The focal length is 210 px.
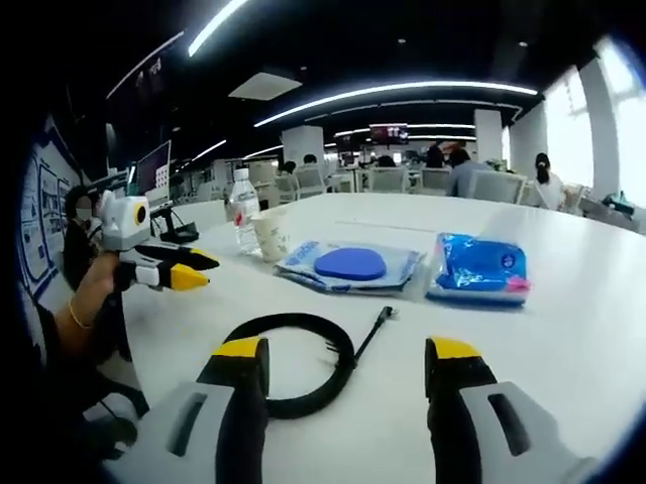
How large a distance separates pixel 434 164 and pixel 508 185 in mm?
1564

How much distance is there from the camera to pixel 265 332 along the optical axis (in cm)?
20.8

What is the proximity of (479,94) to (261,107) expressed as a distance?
17.081 ft

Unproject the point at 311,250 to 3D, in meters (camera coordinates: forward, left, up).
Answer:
(0.375, 0.054, -0.007)

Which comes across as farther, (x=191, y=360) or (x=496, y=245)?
(x=496, y=245)

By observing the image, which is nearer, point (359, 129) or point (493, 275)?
point (493, 275)

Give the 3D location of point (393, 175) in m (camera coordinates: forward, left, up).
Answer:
(2.605, -0.655, 0.914)

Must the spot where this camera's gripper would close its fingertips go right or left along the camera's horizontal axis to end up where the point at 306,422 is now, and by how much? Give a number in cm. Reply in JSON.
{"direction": "left", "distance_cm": 3.7}

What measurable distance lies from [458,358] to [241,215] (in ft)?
1.376

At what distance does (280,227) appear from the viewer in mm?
364

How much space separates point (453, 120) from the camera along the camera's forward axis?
14.809 ft

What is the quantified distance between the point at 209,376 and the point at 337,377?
0.344 feet

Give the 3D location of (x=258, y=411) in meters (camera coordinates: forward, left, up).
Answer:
(0.065, 0.035, -0.069)

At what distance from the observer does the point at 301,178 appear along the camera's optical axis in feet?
11.001

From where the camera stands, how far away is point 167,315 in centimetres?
22.6

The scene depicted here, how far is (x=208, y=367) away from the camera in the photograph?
6.8cm

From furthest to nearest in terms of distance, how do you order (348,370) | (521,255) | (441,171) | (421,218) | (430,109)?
(430,109)
(441,171)
(421,218)
(521,255)
(348,370)

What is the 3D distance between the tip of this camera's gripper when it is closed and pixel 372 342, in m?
0.072

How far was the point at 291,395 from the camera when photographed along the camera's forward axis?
0.441 feet

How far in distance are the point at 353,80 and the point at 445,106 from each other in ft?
9.424

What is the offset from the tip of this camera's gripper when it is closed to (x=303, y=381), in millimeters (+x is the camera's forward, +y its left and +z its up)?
(21, 43, -55)

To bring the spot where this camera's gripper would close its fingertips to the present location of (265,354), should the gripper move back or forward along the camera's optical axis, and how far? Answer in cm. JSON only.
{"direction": "back", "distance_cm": 2.8}

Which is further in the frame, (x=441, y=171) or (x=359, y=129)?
(x=359, y=129)

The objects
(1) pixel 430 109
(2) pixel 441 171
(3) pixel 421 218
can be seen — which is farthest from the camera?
(1) pixel 430 109

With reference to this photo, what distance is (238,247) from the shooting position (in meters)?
0.487

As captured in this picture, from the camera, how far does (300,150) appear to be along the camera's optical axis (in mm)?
5416

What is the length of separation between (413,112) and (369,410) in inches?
247.03
